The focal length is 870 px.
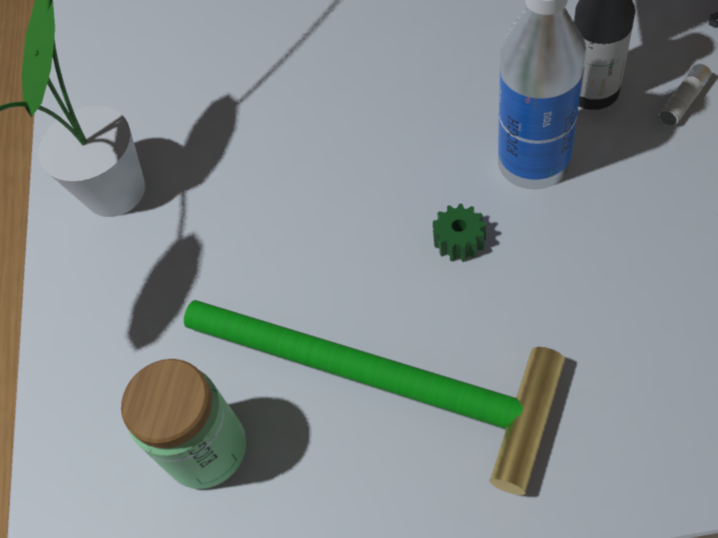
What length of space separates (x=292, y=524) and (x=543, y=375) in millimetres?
219

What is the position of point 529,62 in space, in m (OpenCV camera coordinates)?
(0.127, -0.154, 0.648)

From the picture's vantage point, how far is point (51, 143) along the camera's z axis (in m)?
0.772

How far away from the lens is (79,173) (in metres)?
0.750

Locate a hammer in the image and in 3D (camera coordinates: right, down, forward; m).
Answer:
(411, 383), at (0.040, 0.088, 0.670)

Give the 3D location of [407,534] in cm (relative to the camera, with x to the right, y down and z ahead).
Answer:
(3.6, 19.4, 63.7)

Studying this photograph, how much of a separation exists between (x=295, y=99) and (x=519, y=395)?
1.250 ft

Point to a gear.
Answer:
[459,232]

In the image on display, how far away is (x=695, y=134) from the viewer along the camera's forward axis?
2.564ft

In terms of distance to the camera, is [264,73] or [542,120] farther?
[264,73]

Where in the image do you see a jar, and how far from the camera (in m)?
(183, 423), 0.586 m

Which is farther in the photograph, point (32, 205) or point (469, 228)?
point (32, 205)

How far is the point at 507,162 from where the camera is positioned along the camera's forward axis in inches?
29.96

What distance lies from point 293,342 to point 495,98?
1.041ft

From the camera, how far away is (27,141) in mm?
1973

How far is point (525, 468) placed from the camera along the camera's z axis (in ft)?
2.058

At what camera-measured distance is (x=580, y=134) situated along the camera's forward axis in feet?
2.616

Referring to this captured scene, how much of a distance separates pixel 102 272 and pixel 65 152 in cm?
11.0

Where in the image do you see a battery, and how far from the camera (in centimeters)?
(685, 94), 78.3 centimeters

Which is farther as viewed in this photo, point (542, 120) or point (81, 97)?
point (81, 97)

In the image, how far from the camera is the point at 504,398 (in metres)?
0.655
